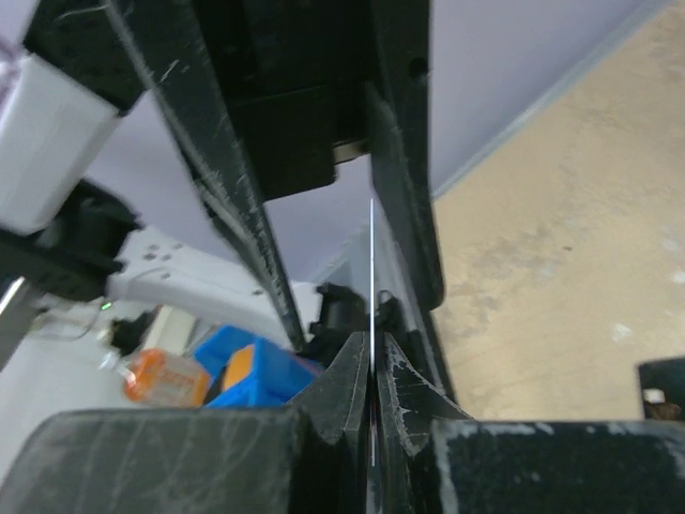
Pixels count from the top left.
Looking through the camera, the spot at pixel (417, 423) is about 7.4 centimetres away.
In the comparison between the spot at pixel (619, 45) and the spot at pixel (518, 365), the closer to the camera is the spot at pixel (518, 365).
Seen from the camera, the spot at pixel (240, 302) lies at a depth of 46.0 centimetres.
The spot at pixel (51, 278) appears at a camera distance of 41.1 centimetres.
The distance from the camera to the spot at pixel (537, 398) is 42.3 centimetres.
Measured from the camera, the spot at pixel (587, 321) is 42.0 centimetres away.
